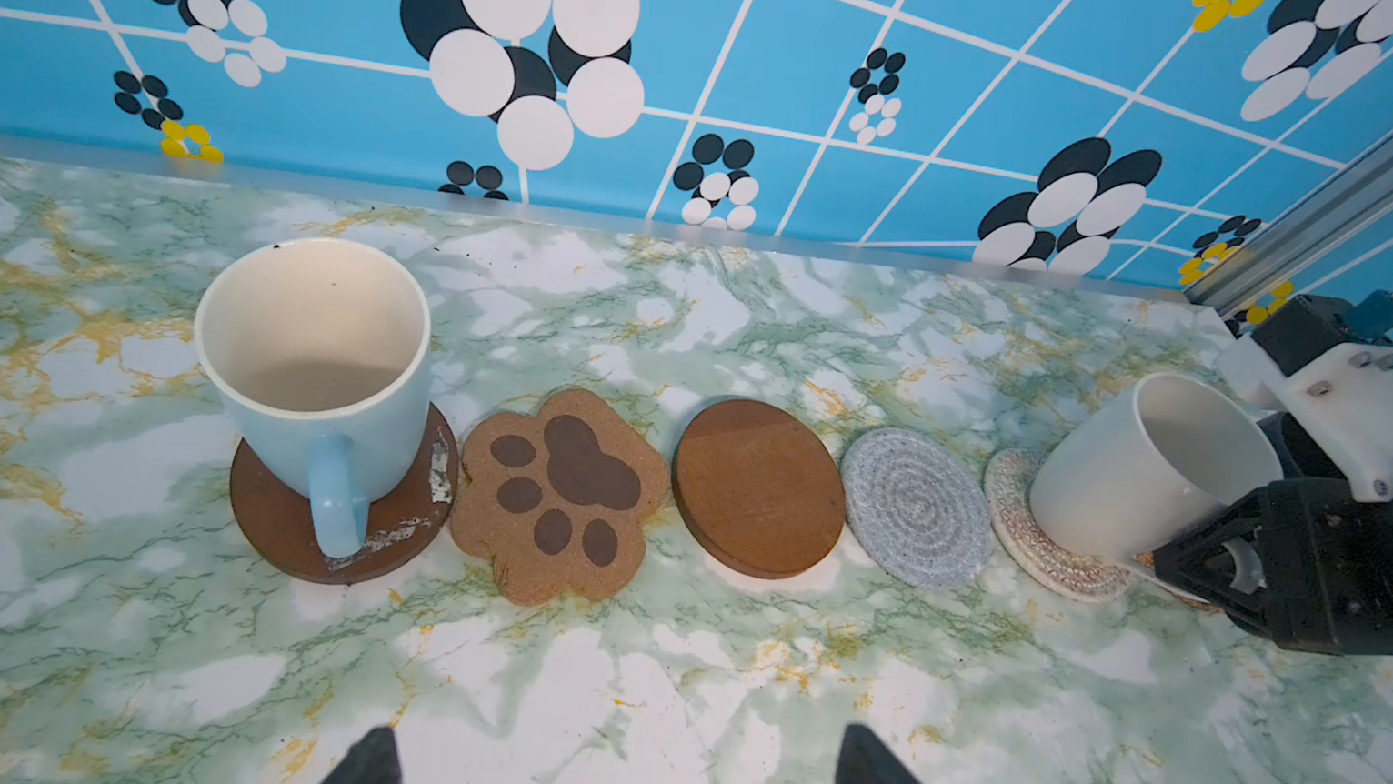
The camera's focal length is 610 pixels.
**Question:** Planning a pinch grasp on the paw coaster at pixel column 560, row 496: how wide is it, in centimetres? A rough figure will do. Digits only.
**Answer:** 12

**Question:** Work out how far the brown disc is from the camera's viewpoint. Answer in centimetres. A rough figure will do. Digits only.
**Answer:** 31

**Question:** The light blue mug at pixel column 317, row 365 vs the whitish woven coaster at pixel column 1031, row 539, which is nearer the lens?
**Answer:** light blue mug

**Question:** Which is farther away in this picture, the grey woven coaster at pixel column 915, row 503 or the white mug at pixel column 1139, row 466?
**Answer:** grey woven coaster

